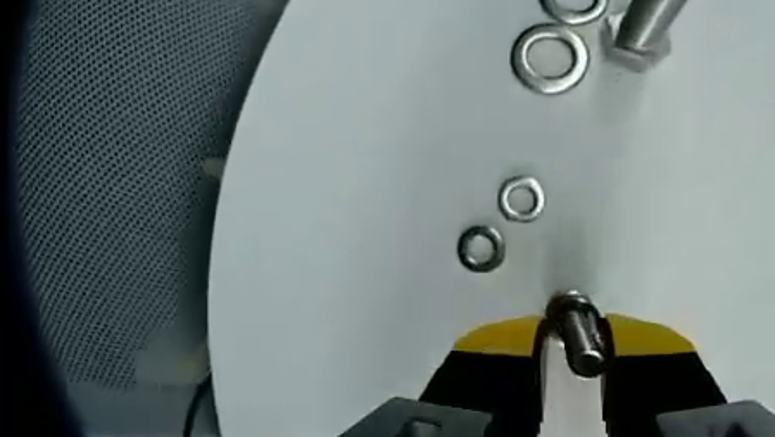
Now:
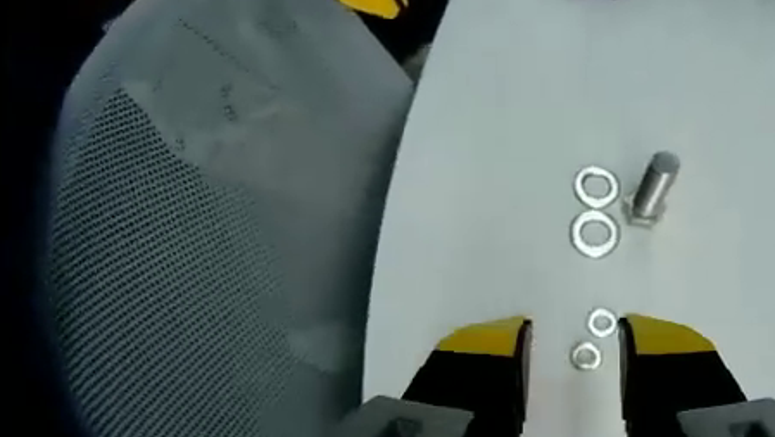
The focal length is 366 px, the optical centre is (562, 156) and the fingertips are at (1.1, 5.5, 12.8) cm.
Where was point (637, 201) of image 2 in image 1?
[627, 23]
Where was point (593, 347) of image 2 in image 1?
[498, 235]
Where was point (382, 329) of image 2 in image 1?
[249, 147]
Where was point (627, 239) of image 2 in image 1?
[597, 77]
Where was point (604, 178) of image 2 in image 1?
out of view
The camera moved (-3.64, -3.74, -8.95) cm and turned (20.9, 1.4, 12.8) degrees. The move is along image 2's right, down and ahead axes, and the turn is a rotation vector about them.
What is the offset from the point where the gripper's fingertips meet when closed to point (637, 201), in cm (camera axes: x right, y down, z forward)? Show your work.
Match in image 1: (627, 23)
Lens distortion: too large to triangulate
Depth by eye ≈ 25.4 cm
Right of the camera ≈ 5.4 cm
Down from the camera ≈ 3.1 cm
Offset = (right, down, depth) - fingertips = (5.4, 3.1, 25.4) - (1.1, 5.5, 12.8) = (4.3, -2.4, 12.6) cm
Between the fingers? no
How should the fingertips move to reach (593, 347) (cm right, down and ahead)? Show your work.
Match in image 1: (498, 235)
Lens distortion: significant, but it mostly cancels in the depth
Corrected for the turn = (498, 235) rotated by (-20.9, -1.4, -12.8) degrees = (516, 411)
Disparity in x = 516 - 593 = -77 px
Pixels from centre = 516 - 562 = -46 px
Depth = (focal length * move right - pixels from centre * move ahead) / disparity = (366 * (-3.64) - (-46) * (-8.95)) / (-77) = (-1332.24 - 411.7) / (-77) = -1743.94 / (-77) = 22.6 cm
Right of the camera ≈ 2.1 cm
Down from the camera ≈ 13.1 cm
Offset = (right, down, depth) - fingertips = (2.1, 13.1, 22.6) - (1.1, 5.5, 12.8) = (1.0, 7.6, 9.8) cm
Between the fingers? no
